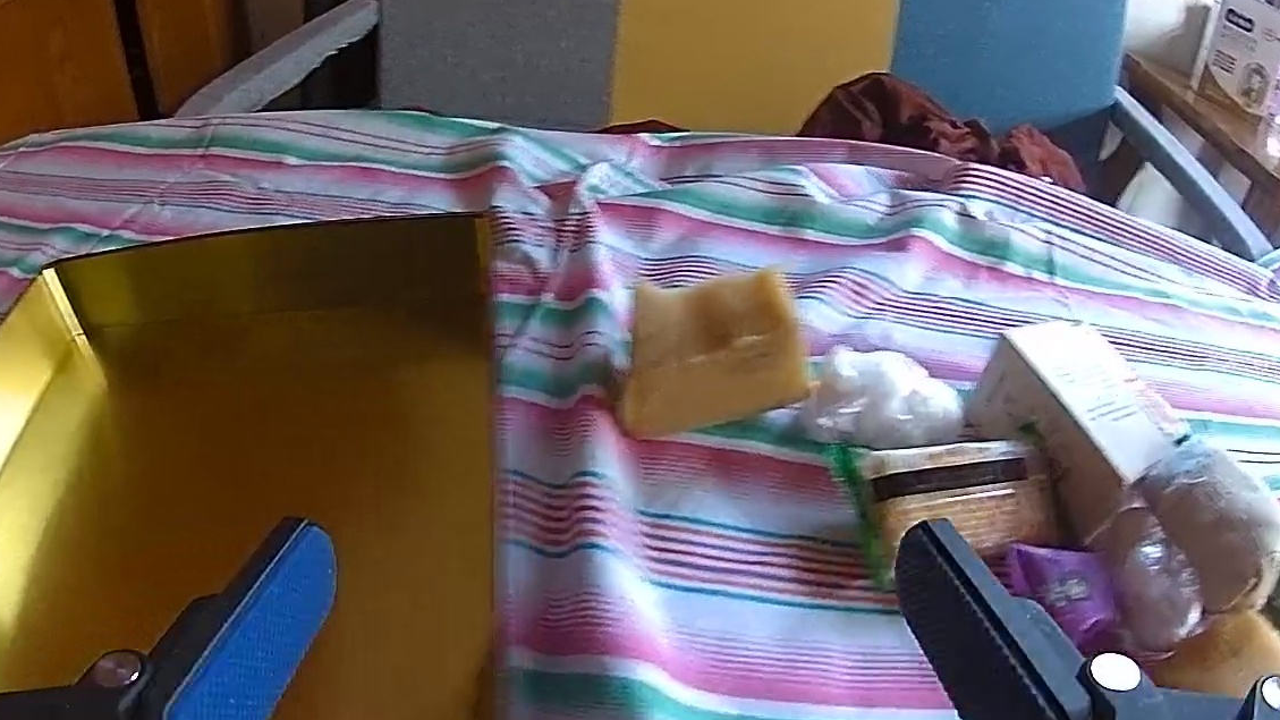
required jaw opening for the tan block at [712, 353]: 0.070 metres.
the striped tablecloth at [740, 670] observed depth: 0.212 metres.
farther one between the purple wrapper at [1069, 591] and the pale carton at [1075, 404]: The pale carton.
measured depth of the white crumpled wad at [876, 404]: 0.272 metres.
